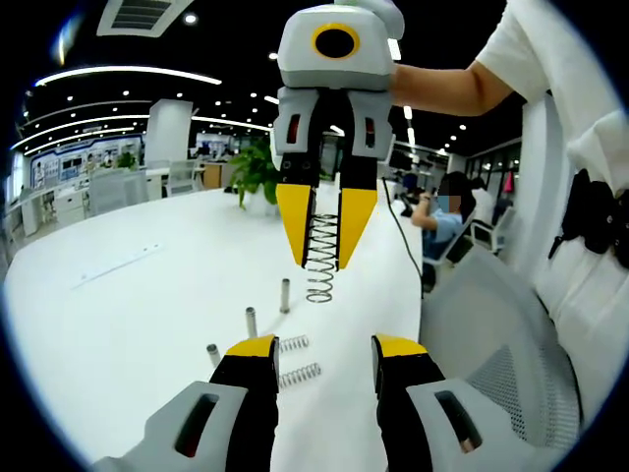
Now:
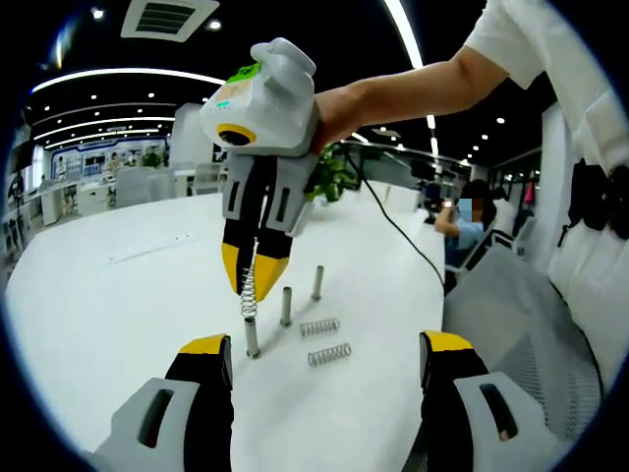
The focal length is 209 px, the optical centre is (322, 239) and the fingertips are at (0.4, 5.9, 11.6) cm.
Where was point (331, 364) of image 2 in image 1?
[300, 386]
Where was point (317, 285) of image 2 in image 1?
[285, 298]
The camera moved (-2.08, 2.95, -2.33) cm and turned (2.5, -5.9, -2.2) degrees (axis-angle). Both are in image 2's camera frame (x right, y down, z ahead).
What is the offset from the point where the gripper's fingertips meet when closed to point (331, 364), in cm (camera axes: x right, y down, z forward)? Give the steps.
Match in image 1: (300, 386)
Lens distortion: too large to triangulate
Depth by eye: about 21.4 cm
Right of the camera: about 1.0 cm
Down from the camera: about 14.7 cm
From the fingertips = (right, down, depth) - fingertips = (1.0, 14.7, 21.4) - (0.4, 5.9, 11.6) = (0.6, 8.8, 9.8) cm
Between the fingers? no
